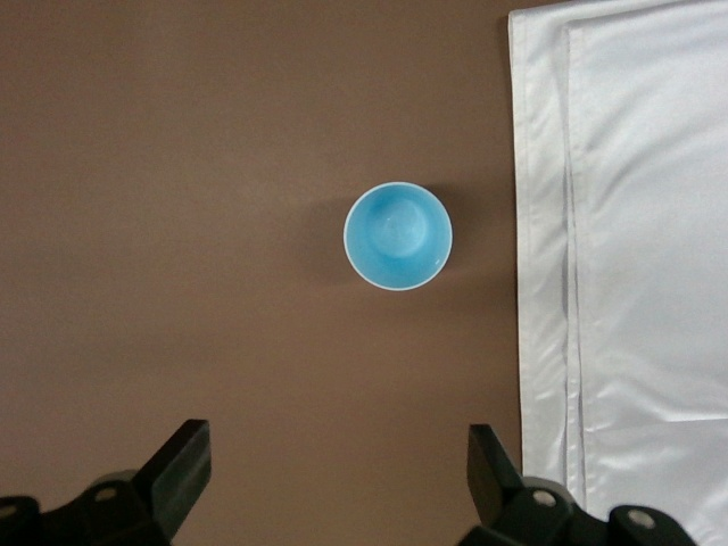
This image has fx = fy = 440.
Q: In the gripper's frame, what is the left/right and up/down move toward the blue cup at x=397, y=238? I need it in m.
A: Move the gripper 0.036 meters to the right and 0.077 meters up.
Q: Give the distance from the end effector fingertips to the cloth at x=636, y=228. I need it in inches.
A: I'd put it at 13.2 inches.
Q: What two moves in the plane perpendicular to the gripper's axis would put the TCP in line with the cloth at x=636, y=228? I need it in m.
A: Aligning the claw with the cloth at x=636, y=228 in the tool frame takes 0.240 meters to the right and 0.086 meters up.
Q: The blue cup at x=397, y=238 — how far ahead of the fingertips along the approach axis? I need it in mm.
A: Around 234 millimeters to go.
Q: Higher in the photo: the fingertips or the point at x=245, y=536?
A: In the photo, the fingertips appear higher than the point at x=245, y=536.
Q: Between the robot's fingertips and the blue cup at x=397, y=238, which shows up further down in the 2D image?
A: The robot's fingertips are further down in the 2D image.
